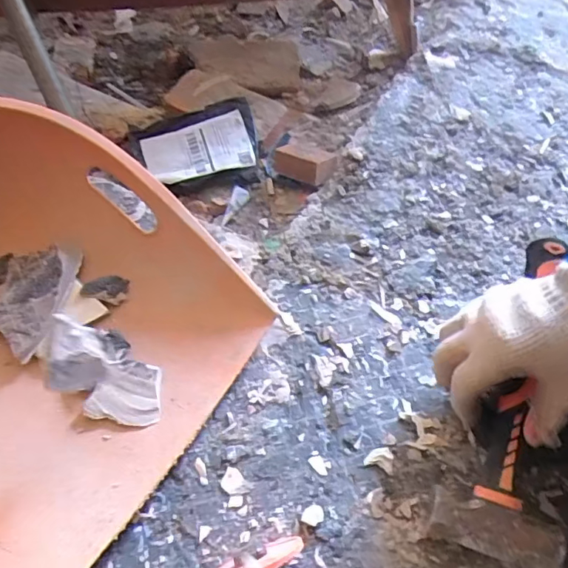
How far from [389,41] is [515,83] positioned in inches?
12.39

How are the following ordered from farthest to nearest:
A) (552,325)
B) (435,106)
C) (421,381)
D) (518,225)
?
1. (435,106)
2. (518,225)
3. (421,381)
4. (552,325)

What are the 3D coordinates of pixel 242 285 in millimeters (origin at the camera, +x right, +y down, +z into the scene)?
(-41, 2, 527)

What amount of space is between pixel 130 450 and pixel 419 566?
264 mm

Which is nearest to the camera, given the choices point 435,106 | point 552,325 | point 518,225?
point 552,325

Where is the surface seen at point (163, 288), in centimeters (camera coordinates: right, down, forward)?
(-12.8, 0.5, 55.9)

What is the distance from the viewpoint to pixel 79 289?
547 millimetres

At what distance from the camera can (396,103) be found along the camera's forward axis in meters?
0.735

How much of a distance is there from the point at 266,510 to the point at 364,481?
0.294 ft

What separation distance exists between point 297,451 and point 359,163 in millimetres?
375

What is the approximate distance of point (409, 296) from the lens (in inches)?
22.49

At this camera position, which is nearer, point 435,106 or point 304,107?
point 435,106

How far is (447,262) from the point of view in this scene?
0.601 metres

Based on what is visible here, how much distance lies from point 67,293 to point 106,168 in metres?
0.134

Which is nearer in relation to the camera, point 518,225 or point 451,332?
point 451,332

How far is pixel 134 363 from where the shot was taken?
0.504m

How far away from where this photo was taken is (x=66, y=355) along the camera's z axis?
40.7 cm

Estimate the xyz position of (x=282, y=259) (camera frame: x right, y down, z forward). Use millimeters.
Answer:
(-2, -28, 597)

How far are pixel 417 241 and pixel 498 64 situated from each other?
369 mm

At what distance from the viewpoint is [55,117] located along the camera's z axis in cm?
52.4

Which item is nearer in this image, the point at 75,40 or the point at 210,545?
the point at 210,545

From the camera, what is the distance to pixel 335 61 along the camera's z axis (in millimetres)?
941

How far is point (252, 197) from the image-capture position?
29.04 inches
